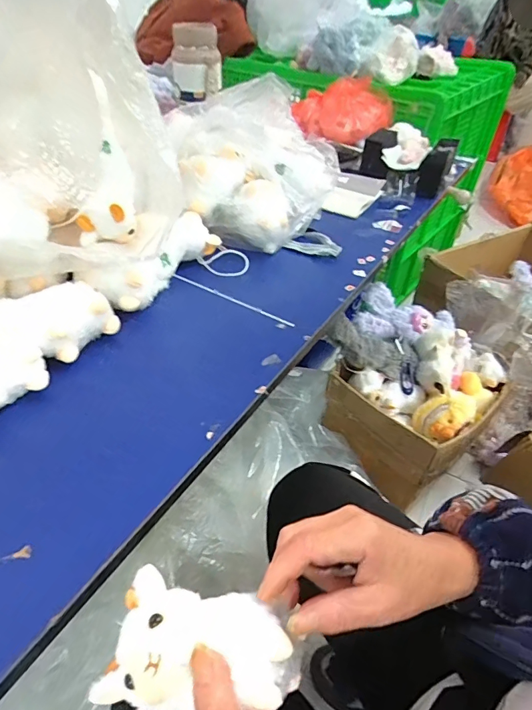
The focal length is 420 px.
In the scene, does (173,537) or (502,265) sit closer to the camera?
(173,537)

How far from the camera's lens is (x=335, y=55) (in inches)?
37.27

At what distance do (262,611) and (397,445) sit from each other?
0.583 meters

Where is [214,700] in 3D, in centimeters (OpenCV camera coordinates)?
(-2.6, 17.5, 21.6)

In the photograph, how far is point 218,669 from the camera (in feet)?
0.729

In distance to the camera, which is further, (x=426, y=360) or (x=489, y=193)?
(x=489, y=193)

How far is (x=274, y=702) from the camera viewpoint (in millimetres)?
233

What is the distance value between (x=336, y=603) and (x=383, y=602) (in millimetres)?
29

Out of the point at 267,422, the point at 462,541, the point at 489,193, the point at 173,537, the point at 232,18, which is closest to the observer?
the point at 462,541

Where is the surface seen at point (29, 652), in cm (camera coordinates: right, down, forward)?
(-13.7, 17.3, 24.6)

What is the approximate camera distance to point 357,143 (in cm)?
86.8

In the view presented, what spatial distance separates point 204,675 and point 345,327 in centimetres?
66.9

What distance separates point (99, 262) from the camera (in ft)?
1.224

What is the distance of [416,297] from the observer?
1.159m

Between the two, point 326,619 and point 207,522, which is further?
point 207,522

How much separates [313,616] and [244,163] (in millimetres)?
539

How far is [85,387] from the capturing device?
1.342 feet

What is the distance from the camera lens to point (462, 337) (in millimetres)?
888

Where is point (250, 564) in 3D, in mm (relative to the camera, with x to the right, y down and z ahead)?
(-20, 278, 562)

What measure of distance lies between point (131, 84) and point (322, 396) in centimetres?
65.9

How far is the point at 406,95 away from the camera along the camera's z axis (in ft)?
3.084

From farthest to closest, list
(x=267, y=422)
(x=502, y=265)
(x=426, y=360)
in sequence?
(x=502, y=265)
(x=426, y=360)
(x=267, y=422)

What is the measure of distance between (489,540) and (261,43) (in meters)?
1.390
